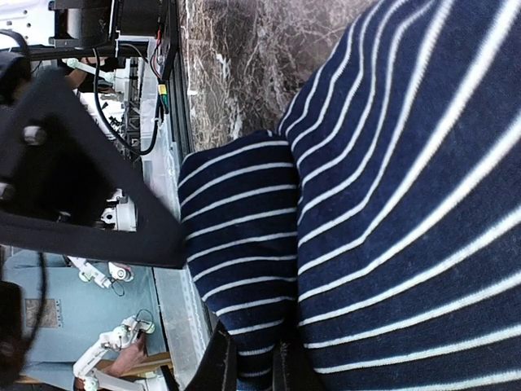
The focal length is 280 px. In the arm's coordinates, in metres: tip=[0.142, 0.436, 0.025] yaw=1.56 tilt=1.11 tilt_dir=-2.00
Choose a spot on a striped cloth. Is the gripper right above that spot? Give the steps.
Striped cloth: pixel (402, 132)
Going straight down, the gripper lands at: (272, 331)
Gap right in the image ≈ 0.051 m
Gap up in the image ≈ 0.067 m
Image right, in the arm's axes = (cos(yaw), sin(yaw)) = (cos(1.56), sin(1.56)) = (0.011, 1.000)
Image up, in the arm's axes = (-sin(yaw), cos(yaw)) = (-1.000, 0.011)
Move = gap right × image right + gap up × image up = 0.051 × (0.011, 1.000) + 0.067 × (-1.000, 0.011) = (-0.066, 0.052) m
New position = tip + move = (0.142, 0.436) + (-0.066, 0.052) = (0.076, 0.488) m
Length of the move = √((-0.066)² + 0.052²) = 0.084 m
Lined up (within 0.02 m)? 0.084 ≥ 0.02, so no
